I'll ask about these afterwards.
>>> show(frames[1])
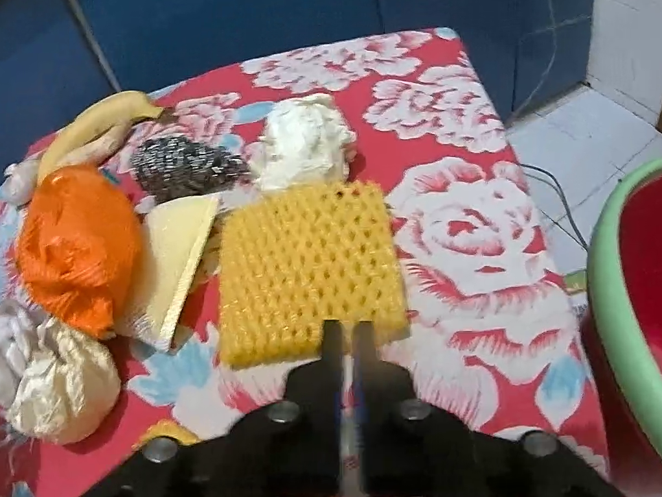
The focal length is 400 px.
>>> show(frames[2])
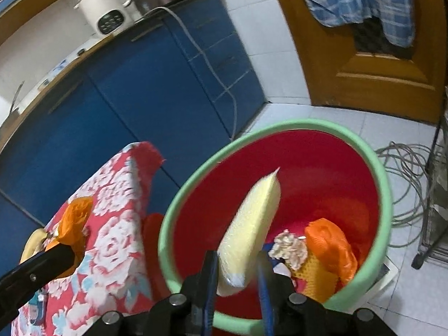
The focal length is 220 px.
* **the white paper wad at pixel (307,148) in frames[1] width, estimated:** 2.1 inches
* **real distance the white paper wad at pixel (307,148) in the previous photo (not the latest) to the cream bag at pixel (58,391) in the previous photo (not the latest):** 6.5 inches
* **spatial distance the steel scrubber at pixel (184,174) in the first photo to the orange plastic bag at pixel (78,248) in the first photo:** 3.7 inches
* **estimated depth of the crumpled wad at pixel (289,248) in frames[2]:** 14.5 inches
